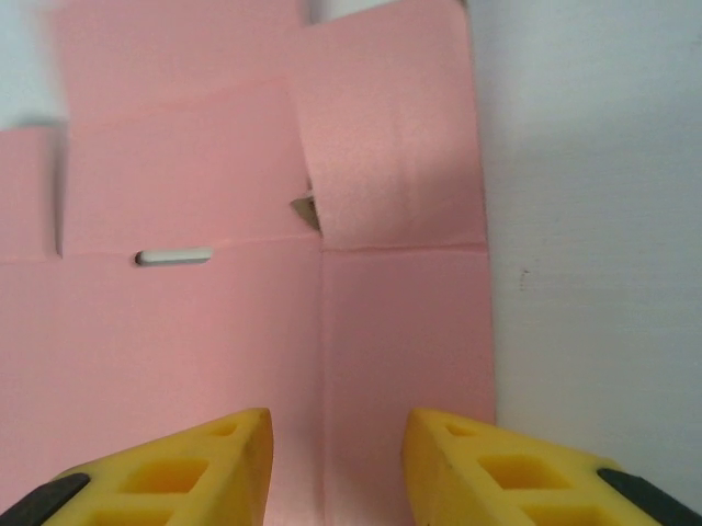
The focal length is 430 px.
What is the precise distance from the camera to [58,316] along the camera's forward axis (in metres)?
0.135

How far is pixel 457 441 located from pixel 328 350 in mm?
34

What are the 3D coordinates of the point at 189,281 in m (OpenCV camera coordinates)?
(-0.044, 0.005, 0.114)

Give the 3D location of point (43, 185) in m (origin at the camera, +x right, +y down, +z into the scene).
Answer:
(-0.103, -0.026, 0.141)

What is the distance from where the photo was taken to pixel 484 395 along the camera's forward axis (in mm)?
83

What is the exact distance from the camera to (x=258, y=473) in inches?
3.15

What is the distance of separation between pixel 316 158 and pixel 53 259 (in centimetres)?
10.0

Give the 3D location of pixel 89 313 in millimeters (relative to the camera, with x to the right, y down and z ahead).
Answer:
(-80, 16, 129)

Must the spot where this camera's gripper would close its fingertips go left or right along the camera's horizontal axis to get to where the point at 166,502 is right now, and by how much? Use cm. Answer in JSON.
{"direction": "left", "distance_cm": 2.6}

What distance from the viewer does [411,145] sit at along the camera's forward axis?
3.52 inches

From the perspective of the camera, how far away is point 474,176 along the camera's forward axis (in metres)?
0.086

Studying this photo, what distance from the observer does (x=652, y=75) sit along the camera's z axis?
0.079 metres

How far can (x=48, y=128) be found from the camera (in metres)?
0.142

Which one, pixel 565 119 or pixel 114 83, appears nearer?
pixel 565 119

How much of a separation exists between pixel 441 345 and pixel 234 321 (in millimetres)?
52

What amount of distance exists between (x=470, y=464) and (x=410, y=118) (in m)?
0.066

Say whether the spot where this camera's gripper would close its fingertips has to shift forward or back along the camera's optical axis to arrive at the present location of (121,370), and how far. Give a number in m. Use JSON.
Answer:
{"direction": "forward", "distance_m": 0.028}

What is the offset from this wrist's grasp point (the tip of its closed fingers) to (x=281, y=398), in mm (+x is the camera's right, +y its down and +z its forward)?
(-18, -4, 6)

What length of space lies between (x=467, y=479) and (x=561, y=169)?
0.196 feet

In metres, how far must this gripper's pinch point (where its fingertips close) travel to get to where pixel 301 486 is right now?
0.020

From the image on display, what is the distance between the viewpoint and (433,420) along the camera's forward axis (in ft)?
0.277

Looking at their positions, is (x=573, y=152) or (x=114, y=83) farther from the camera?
(x=114, y=83)

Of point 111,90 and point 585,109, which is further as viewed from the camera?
point 111,90

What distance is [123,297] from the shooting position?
123 millimetres

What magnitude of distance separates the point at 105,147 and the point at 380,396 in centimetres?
11.2
